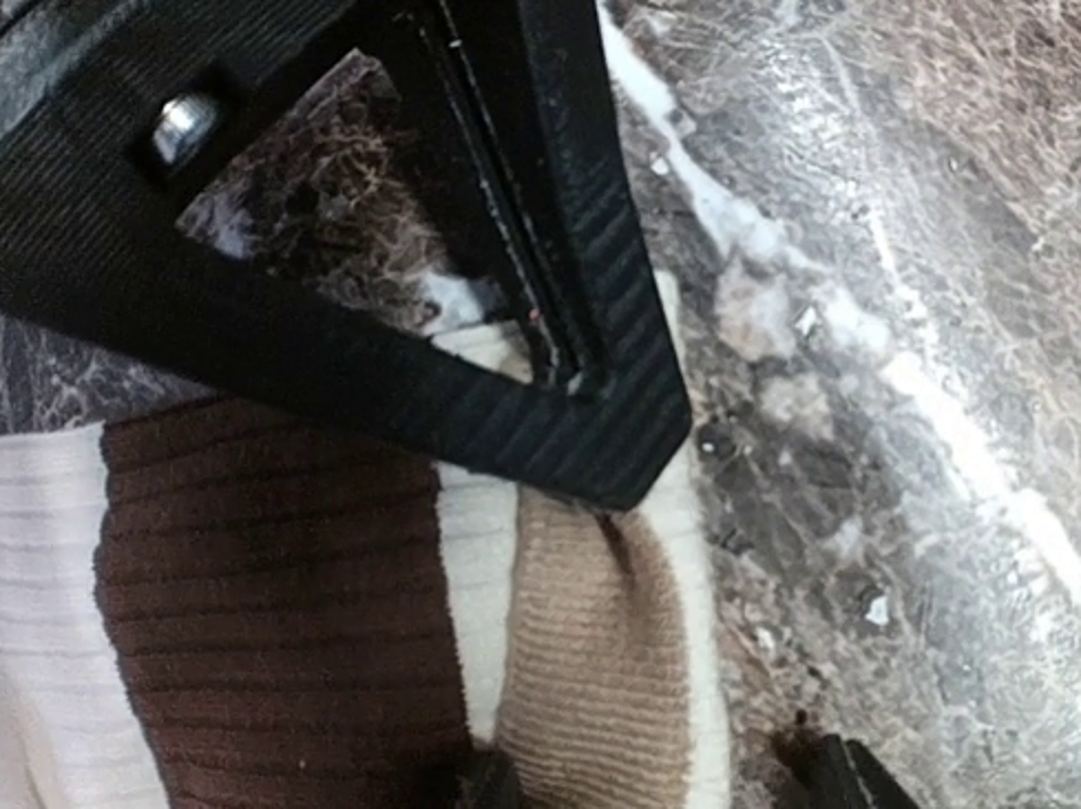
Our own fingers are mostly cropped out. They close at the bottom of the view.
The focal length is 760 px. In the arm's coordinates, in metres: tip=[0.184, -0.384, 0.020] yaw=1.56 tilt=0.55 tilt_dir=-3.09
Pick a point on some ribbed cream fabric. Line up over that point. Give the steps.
Ribbed cream fabric: pixel (56, 757)
Spot straight below the gripper: (667, 781)
Error right in the picture ≈ -0.112 m
Error up in the picture ≈ -0.013 m (measured parallel to the ground, though from here the point appears above the landing spot)
Picture right, in the arm's axes = (cos(yaw), sin(yaw)) = (cos(1.56), sin(1.56)) = (0.011, 1.000)
Picture up, in the arm's axes = (-sin(yaw), cos(yaw)) = (-1.000, 0.011)
Move = error right · picture right + error up · picture up = -0.112 · (0.011, 1.000) + (-0.013) · (-1.000, 0.011) = (0.012, -0.112) m
New position = tip + move = (0.184, -0.384) + (0.012, -0.112) = (0.196, -0.496) m
Distance to move = √(0.012² + (-0.112)²) = 0.113 m
Lined up before moving (within 0.02 m)? 0.113 ≥ 0.02, so no
